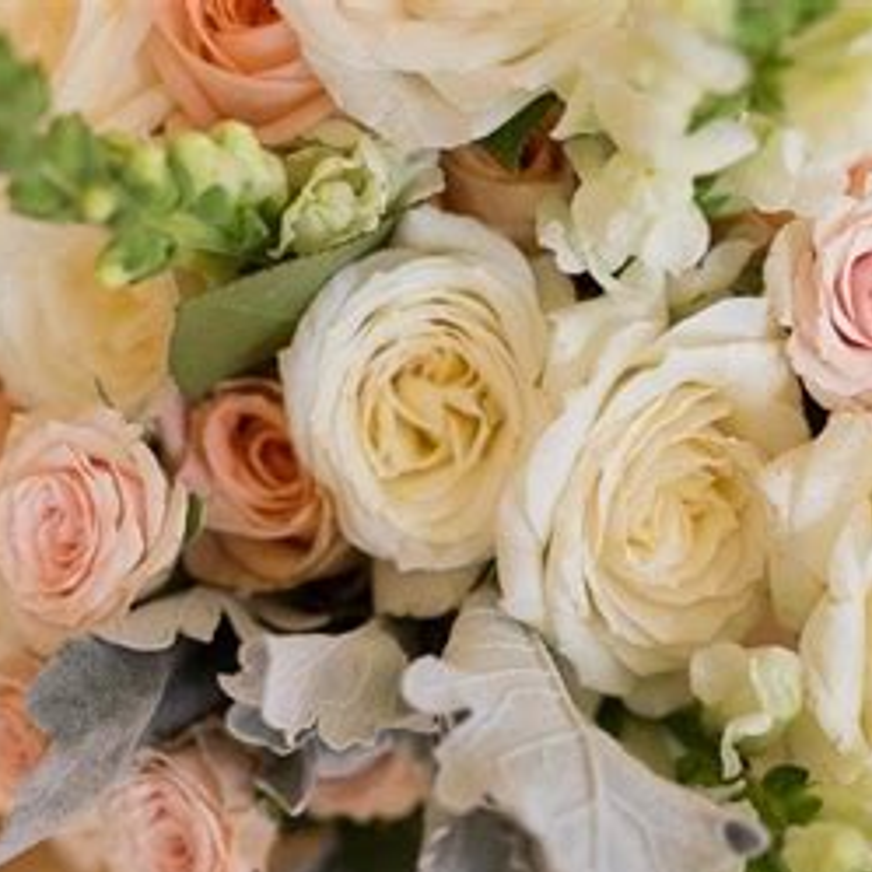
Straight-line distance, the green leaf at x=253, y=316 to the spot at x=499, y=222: 2 inches.
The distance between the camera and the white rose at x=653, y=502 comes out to 28 inches.
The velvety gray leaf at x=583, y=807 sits 27 inches from the camera.
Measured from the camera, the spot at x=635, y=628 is 28 inches away.
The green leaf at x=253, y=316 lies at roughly 29 inches from the camera.
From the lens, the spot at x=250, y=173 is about 28 inches away.
